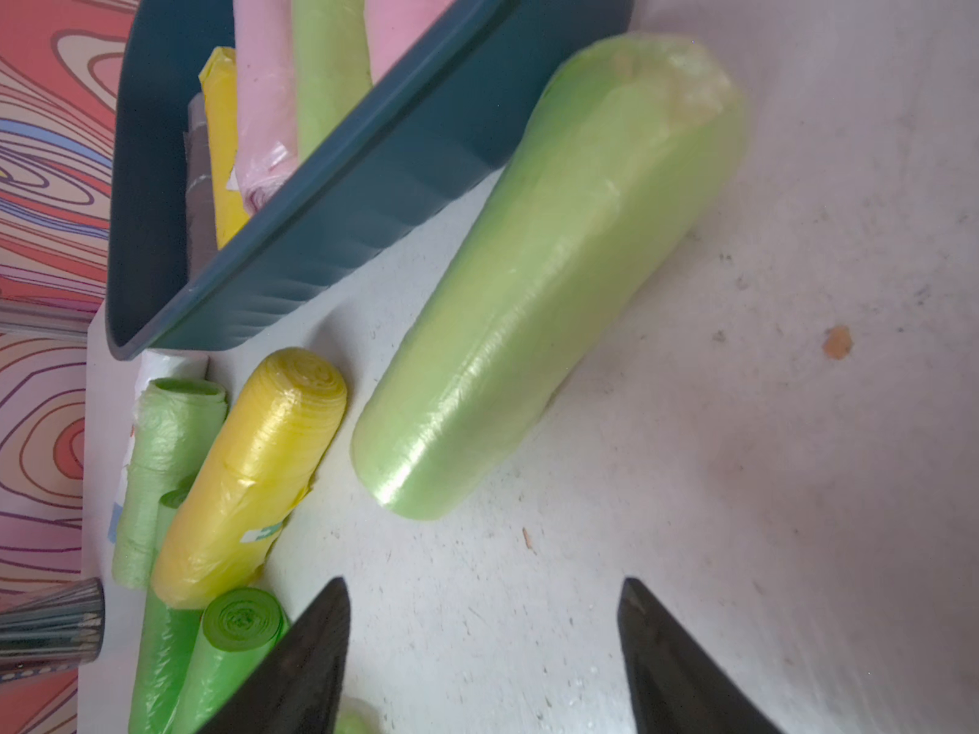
By how much should the gripper move forward to bring its tips level with the pink roll at (390, 39) (mm)?
About 132 millimetres.
Could you estimate how far the yellow roll at (279, 429) is from the fingertips of the gripper (mm)?
About 147 millimetres.
Vertical misalignment, gripper frame, to the light green roll at (634, 141): how much and which way (mm)?
Up: 89 millimetres.
